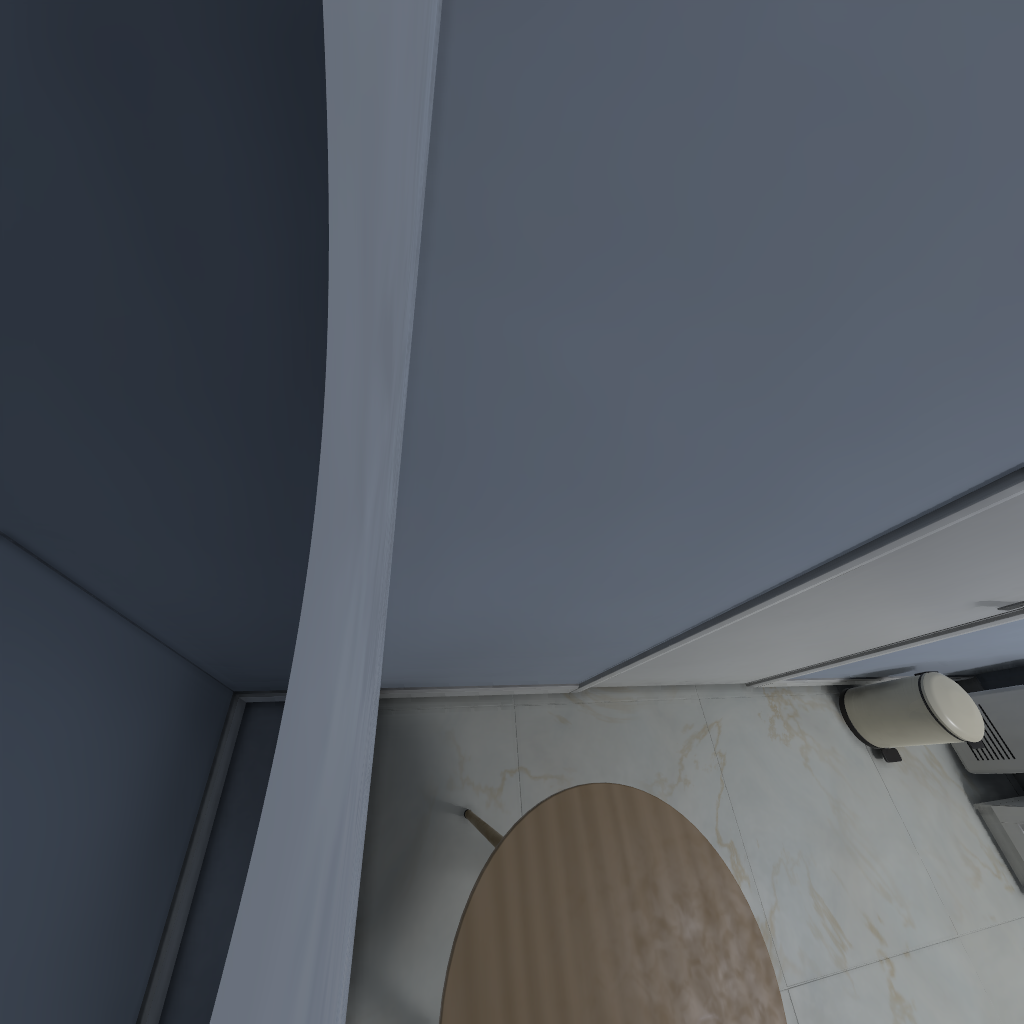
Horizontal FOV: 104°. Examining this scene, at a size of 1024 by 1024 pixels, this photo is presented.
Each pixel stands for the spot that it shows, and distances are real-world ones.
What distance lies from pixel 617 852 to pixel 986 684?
2.555 metres

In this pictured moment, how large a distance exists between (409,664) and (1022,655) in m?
2.451

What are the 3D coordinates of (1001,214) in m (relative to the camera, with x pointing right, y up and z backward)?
(0.288, 0.175, -0.231)

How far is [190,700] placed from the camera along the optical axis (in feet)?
2.879

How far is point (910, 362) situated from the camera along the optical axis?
0.317 metres

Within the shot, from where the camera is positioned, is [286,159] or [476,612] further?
[476,612]

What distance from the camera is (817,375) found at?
0.322m

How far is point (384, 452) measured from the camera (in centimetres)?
7.1

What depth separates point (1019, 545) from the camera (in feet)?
2.148

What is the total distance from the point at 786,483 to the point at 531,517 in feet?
0.962

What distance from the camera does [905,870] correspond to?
1486 millimetres

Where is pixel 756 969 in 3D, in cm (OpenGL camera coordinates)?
(43.4, -81.3, -70.0)

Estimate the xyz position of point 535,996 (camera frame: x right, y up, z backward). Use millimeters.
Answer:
(36, -744, -605)

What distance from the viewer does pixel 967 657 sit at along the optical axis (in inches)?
61.54

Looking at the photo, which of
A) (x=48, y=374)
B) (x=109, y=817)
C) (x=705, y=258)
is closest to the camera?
(x=705, y=258)

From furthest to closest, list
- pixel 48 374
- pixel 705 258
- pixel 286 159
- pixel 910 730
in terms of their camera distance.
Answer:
pixel 910 730
pixel 48 374
pixel 705 258
pixel 286 159

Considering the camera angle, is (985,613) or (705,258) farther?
(985,613)

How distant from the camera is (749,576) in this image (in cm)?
67.8

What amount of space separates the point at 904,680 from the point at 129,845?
2497 mm

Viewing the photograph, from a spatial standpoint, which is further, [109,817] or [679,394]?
[109,817]

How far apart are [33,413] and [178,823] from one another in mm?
1040

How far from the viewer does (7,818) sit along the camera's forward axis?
0.462m

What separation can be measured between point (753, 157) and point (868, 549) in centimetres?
62.2
